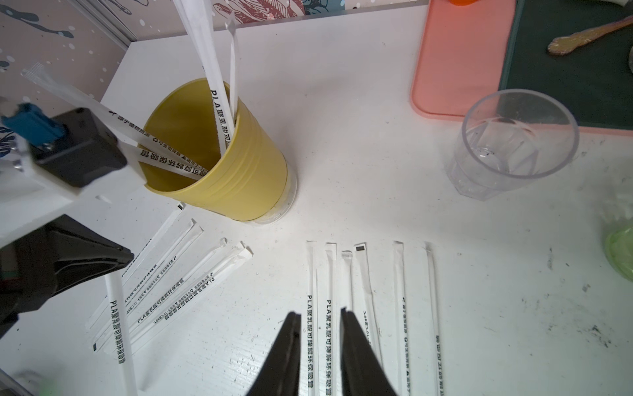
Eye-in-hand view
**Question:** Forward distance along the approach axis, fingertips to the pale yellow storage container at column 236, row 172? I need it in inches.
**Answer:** About 5.0 in.

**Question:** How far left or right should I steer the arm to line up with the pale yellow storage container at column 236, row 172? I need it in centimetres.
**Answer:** 7.6 cm left, more or less.

